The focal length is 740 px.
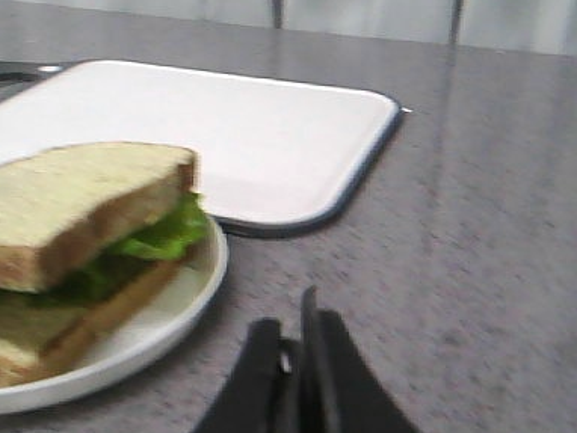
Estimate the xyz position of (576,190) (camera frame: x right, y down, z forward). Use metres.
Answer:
(0.183, -0.017, 0.476)

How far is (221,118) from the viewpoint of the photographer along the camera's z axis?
56.4 cm

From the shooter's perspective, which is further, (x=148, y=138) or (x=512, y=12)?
(x=512, y=12)

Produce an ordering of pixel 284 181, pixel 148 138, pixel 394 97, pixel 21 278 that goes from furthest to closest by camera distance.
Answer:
pixel 394 97 > pixel 148 138 > pixel 284 181 > pixel 21 278

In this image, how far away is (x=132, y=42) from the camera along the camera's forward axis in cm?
75.6

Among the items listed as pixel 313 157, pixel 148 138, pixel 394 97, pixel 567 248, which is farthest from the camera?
pixel 394 97

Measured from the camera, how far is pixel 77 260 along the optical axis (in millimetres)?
295

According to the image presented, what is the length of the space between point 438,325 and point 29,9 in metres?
0.70

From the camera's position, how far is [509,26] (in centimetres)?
73.7

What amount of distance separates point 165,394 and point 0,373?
6.6cm

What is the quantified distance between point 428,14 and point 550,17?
11.8 centimetres

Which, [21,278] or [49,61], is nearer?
[21,278]

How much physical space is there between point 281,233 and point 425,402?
0.464 ft

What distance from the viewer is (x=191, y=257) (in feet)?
1.25

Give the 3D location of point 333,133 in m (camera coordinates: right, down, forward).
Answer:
(0.032, -0.060, 0.536)

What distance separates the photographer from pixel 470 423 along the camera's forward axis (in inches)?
11.96

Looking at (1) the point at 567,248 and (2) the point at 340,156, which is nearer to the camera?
(1) the point at 567,248

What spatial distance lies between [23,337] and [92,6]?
648 millimetres

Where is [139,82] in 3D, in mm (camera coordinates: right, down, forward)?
(-128, -116, 634)

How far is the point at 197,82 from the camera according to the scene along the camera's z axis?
0.63m

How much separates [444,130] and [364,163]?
0.321 feet

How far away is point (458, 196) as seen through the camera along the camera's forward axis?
469 millimetres

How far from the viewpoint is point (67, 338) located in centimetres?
31.8
